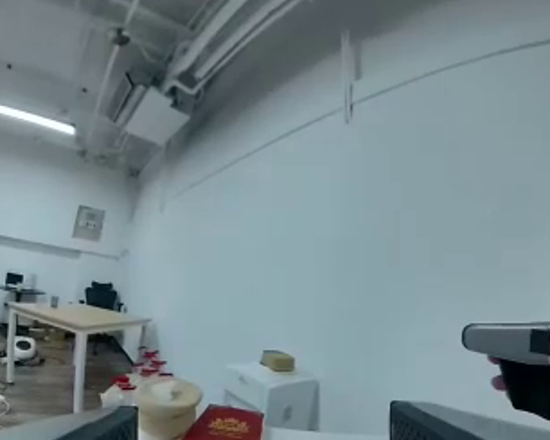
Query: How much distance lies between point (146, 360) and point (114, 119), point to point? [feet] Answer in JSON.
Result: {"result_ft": 9.0}
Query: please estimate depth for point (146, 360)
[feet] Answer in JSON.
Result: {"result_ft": 6.5}
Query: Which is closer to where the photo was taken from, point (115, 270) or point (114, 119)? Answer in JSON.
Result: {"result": "point (114, 119)"}
